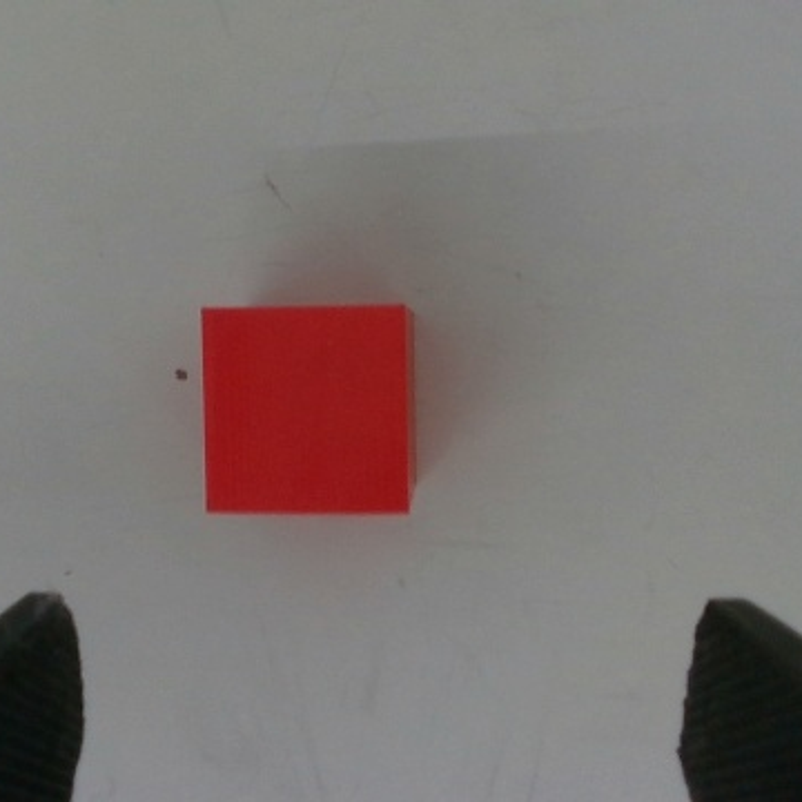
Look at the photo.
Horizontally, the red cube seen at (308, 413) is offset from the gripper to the left.
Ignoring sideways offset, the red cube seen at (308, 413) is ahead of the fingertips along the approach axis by 0.13 m.
